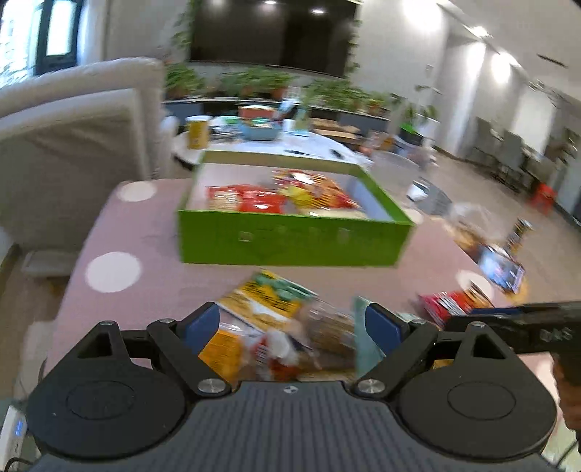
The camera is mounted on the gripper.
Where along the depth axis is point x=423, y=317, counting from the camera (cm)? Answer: about 28.8cm
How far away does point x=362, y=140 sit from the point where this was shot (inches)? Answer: about 104.2in
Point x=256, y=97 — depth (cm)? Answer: about 226.0cm
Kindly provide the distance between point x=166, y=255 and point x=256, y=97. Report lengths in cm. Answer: about 240.0cm
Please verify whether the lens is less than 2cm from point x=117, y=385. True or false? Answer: false
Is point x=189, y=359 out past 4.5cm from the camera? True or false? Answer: true
